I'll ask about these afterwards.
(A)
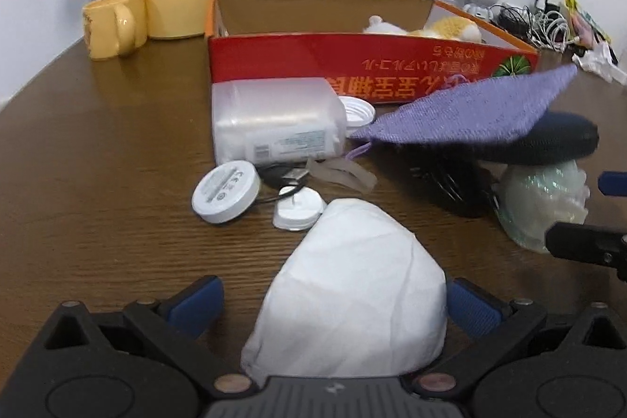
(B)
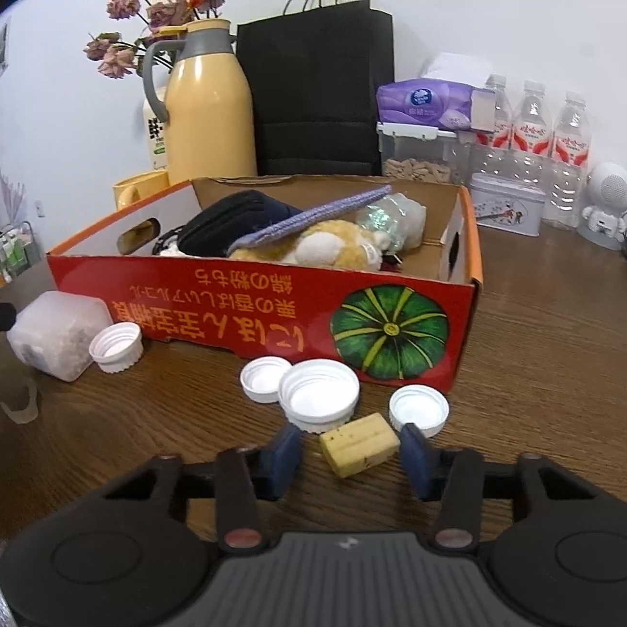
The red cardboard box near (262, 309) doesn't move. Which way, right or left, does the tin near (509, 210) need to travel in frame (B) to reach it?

Left.

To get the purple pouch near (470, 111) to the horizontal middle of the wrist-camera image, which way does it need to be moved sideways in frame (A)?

Left.

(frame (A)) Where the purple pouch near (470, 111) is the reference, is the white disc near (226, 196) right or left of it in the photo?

Left.

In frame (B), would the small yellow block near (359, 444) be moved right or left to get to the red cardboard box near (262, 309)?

Left.

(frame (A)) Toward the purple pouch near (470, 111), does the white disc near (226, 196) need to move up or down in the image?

Up.

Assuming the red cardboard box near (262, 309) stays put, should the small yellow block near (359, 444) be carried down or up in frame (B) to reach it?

Up.

